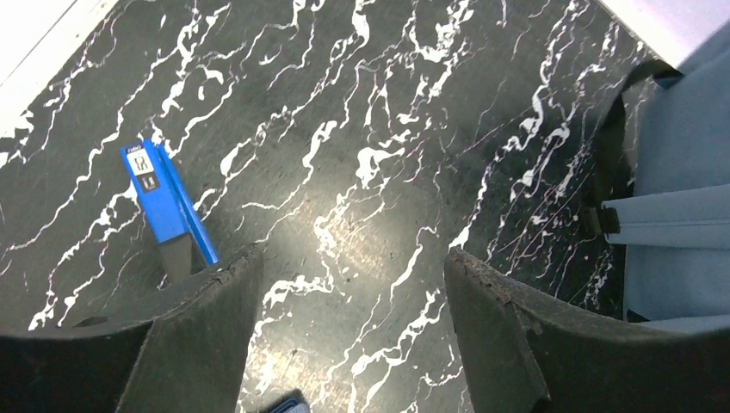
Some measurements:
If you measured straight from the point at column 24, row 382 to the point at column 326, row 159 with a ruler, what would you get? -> The point at column 24, row 382 and the point at column 326, row 159 sit about 316 mm from each other.
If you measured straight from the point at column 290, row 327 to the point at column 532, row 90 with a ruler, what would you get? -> The point at column 290, row 327 and the point at column 532, row 90 sit about 369 mm from each other.
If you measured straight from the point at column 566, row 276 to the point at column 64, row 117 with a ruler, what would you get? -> The point at column 566, row 276 and the point at column 64, row 117 sit about 517 mm from each other.
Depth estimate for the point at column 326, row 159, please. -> The picture puts the point at column 326, row 159 at a depth of 355 mm.
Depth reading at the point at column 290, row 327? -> The camera is separated from the point at column 290, row 327 by 338 mm.
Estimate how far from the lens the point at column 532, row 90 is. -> From the look of it, the point at column 532, row 90 is 425 mm from the camera.
